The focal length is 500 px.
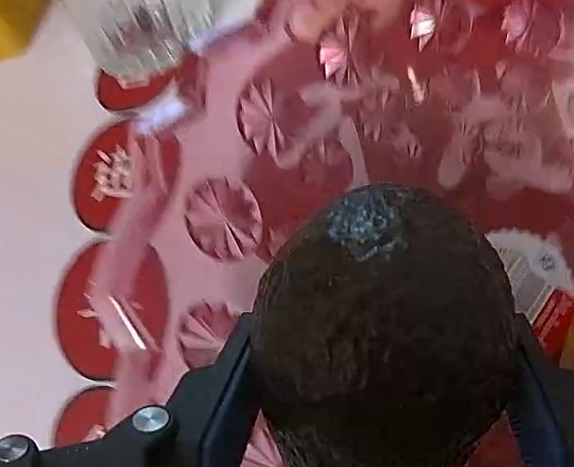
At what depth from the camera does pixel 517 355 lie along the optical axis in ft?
0.315

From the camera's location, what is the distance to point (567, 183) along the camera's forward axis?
0.198 meters

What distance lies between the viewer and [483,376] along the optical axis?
0.288 feet

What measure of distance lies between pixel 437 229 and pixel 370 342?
0.026 meters

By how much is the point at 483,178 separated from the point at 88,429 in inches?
8.08

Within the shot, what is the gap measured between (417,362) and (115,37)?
0.224 meters

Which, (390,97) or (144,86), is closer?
(390,97)

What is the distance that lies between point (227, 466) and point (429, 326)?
1.77 inches

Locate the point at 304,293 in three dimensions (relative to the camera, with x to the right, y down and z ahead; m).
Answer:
(0.003, 0.011, 0.094)

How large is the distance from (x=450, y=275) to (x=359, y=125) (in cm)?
14.0

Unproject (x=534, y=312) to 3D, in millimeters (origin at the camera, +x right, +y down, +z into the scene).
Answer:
(98, 33, 181)

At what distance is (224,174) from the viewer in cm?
22.0

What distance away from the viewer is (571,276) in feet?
0.604

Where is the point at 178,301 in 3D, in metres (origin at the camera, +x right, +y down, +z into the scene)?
(-0.047, 0.029, 0.207)

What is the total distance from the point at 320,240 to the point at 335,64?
0.504 feet

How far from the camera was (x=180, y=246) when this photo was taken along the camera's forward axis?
0.215 metres

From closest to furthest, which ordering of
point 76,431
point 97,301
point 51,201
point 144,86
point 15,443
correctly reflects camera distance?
point 15,443, point 76,431, point 97,301, point 51,201, point 144,86

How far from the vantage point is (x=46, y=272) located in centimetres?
22.2

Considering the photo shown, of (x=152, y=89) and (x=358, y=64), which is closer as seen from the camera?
(x=358, y=64)

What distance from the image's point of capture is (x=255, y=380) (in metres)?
0.102

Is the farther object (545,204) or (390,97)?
(390,97)

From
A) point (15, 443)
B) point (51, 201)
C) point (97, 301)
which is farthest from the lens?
point (51, 201)

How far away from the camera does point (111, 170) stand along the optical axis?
239mm
